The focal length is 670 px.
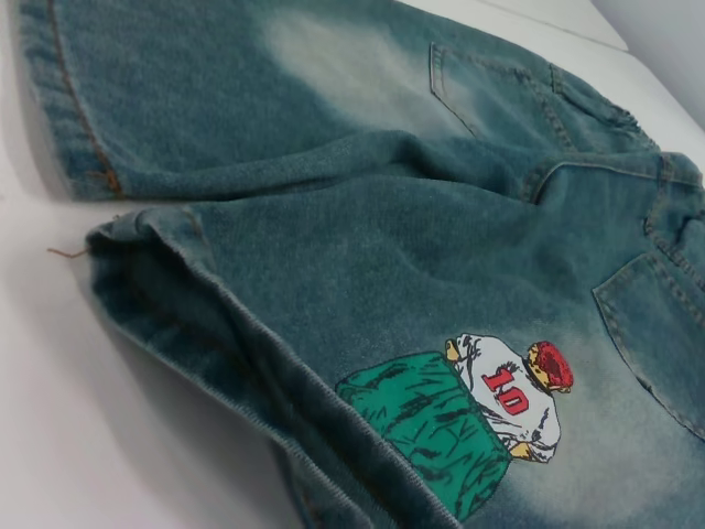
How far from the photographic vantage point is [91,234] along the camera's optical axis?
0.193 metres

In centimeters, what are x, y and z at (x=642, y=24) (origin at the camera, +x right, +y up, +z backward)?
(35.4, 29.0, -80.9)

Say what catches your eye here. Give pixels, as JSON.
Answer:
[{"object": "loose thread", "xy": [66, 255]}]

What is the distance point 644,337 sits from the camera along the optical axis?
13.36 inches

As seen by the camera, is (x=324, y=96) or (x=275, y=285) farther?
(x=324, y=96)

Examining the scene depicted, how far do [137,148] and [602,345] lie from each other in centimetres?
21.9

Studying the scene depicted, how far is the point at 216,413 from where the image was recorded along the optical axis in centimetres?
18.1

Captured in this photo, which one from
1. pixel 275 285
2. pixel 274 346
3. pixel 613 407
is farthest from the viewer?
pixel 613 407

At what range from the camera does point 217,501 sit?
6.55 inches

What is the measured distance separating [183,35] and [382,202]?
4.39 inches

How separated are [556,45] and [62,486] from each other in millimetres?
587

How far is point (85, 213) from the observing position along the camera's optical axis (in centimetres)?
20.0

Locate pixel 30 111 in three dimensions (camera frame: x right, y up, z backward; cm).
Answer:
(-9.9, 4.9, -21.4)

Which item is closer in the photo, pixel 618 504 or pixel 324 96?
pixel 618 504

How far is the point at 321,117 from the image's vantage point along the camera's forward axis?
0.302m

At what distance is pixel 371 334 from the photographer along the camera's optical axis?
0.227 metres

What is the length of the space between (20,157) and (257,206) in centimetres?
7.1

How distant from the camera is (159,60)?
26.4 centimetres
